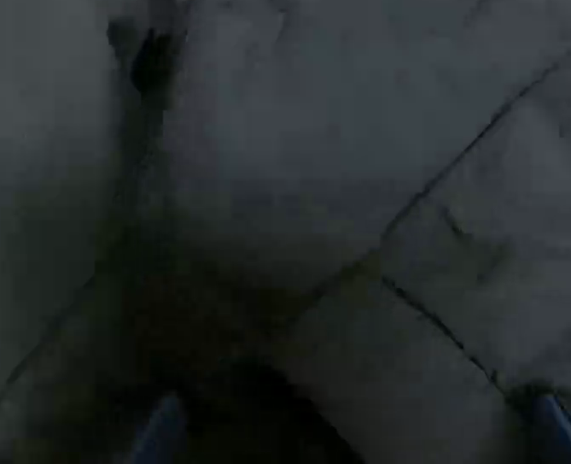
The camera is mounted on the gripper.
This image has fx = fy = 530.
[INFO] the point at column 345, row 290 distance to camera: 12.9 cm
[INFO] dist the point at column 347, row 32 to the point at column 492, row 430: 12.5 cm
[INFO] nearer the camera, the point at column 347, row 32 or the point at column 169, row 258: The point at column 169, row 258
[INFO] depth of the point at column 308, row 180: 14.2 cm
[INFO] the point at column 219, row 284 range from camera: 13.4 cm
[INFO] the point at column 493, row 108 depth value: 14.4 cm
